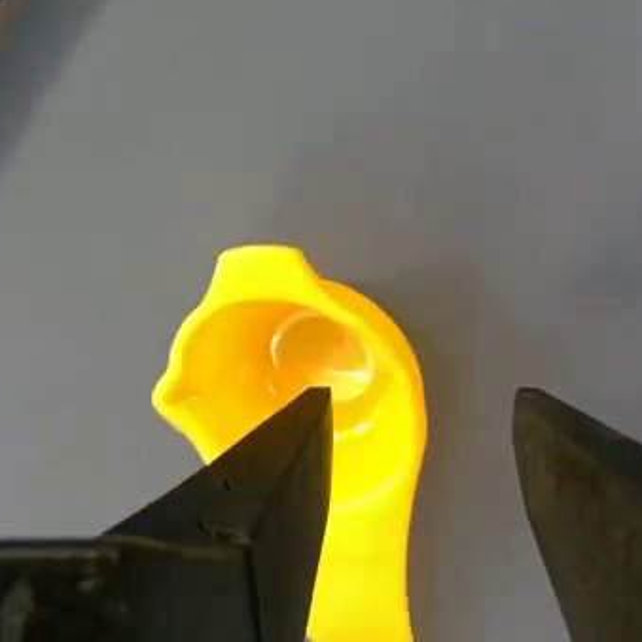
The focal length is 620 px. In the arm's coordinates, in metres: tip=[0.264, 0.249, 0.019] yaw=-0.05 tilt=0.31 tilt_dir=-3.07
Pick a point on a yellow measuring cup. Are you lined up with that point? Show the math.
Yellow measuring cup: at (285, 332)
Spot straight below the gripper: (452, 353)
Gap right in the image ≈ -0.035 m
Gap up in the image ≈ 0.003 m
Image right, in the arm's axes = (cos(yaw), sin(yaw)) = (cos(-0.05), sin(-0.05)) = (0.999, -0.050)
Image up, in the arm's axes = (-sin(yaw), cos(yaw)) = (0.050, 0.999)
Move = gap right * image right + gap up * image up = -0.035 * (0.999, -0.050) + 0.003 * (0.050, 0.999) = (-0.035, 0.005) m
Target = tip + move = (0.264, 0.249) + (-0.035, 0.005) = (0.229, 0.254) m
Distance to move = sqrt((-0.035)^2 + 0.005^2) = 0.035 m
Lined up (within 0.02 m)? 0.035 >= 0.02, so no
